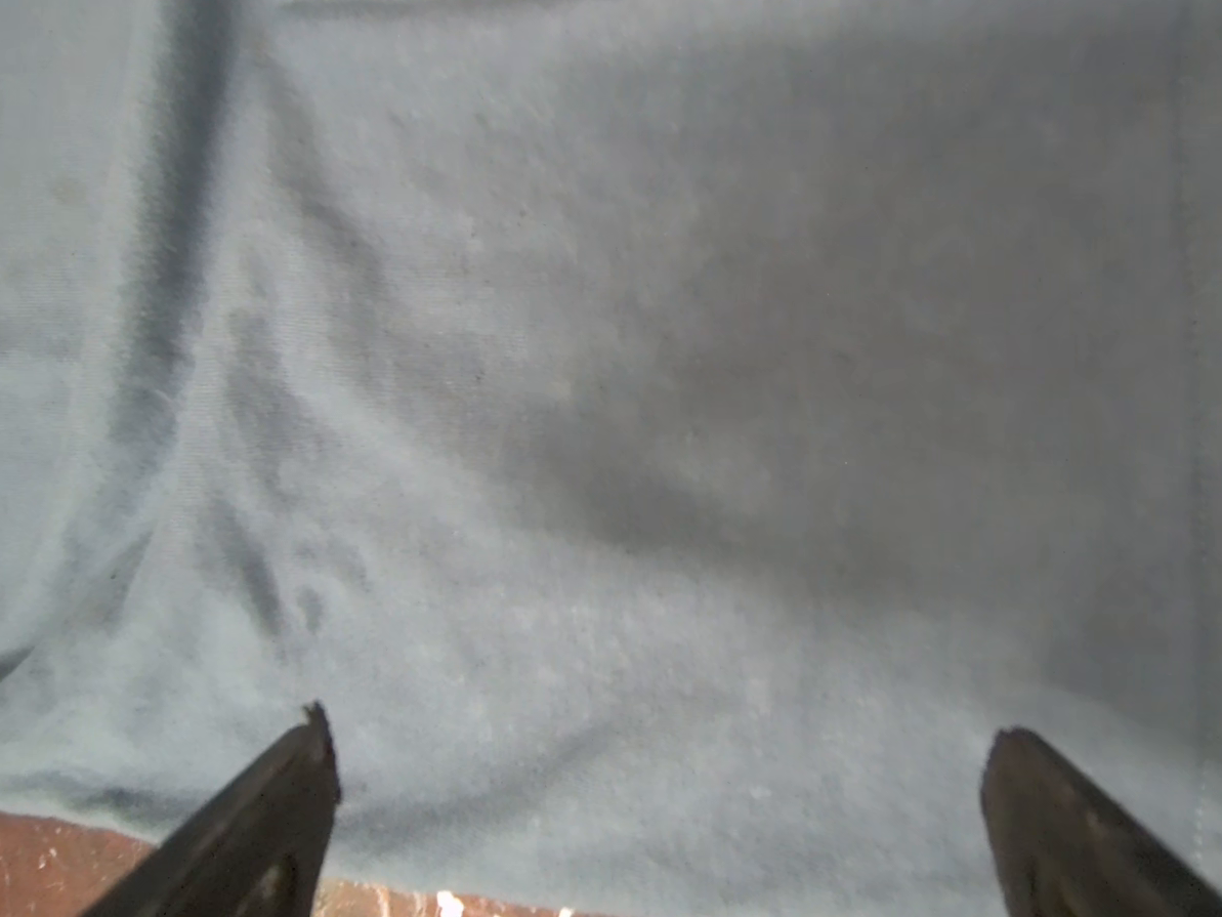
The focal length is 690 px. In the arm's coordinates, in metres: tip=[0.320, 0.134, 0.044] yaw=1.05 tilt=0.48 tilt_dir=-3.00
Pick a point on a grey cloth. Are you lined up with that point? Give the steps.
Grey cloth: pixel (556, 254)
Where the gripper would land: (700, 640)
Error right in the picture ~ -0.026 m
Error up in the picture ~ 0.066 m
Picture right, in the arm's axes = (cos(yaw), sin(yaw)) = (cos(1.05), sin(1.05)) = (0.498, 0.867)
Picture up, in the arm's axes = (-sin(yaw), cos(yaw)) = (-0.867, 0.498)
Move = error right * picture right + error up * picture up = -0.026 * (0.498, 0.867) + 0.066 * (-0.867, 0.498) = (-0.070, 0.010) m
Target = tip + move = (0.320, 0.134) + (-0.070, 0.010) = (0.250, 0.144) m
Distance to move = sqrt((-0.070)**2 + 0.010**2) = 0.071 m
Lined up (within 0.02 m)? 0.071 >= 0.02, so no
